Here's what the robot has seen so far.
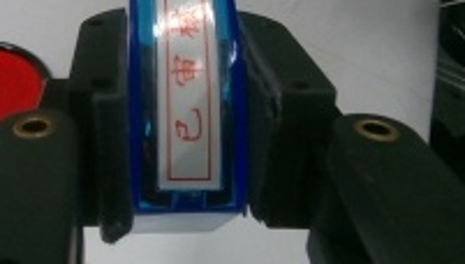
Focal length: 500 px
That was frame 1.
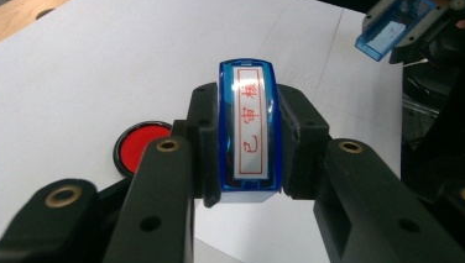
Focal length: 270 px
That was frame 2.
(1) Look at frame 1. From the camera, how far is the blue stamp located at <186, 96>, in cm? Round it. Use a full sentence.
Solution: The blue stamp located at <186, 96> is at a depth of 10 centimetres.
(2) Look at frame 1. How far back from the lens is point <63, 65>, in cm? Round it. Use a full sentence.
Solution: The range from the camera to point <63, 65> is 28 centimetres.
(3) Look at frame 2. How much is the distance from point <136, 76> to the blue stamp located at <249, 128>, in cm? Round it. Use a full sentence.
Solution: The distance of point <136, 76> from the blue stamp located at <249, 128> is about 26 centimetres.
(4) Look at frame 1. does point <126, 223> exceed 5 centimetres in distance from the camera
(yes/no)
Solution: yes
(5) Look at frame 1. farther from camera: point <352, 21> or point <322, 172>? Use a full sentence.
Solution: Ranking point <352, 21> and point <322, 172> by depth, the farther comes out as point <352, 21>.
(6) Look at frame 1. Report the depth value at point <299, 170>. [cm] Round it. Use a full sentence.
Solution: From the lens, point <299, 170> is about 9 centimetres away.
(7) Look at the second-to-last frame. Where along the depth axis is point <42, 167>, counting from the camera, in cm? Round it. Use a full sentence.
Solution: Seen from the camera, point <42, 167> lies at a depth of 7 centimetres.
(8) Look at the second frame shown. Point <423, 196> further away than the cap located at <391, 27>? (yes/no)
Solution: no
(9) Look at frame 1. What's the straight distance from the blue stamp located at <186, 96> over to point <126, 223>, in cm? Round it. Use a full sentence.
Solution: The direct distance between the blue stamp located at <186, 96> and point <126, 223> works out to 3 centimetres.
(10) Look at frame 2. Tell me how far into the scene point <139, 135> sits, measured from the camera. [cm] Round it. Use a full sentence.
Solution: The distance from the camera to point <139, 135> is 26 centimetres.
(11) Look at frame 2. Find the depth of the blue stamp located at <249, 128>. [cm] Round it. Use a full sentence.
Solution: The depth of the blue stamp located at <249, 128> is 10 centimetres.
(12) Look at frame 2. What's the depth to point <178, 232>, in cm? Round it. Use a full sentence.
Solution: In camera coordinates, point <178, 232> has a depth of 5 centimetres.
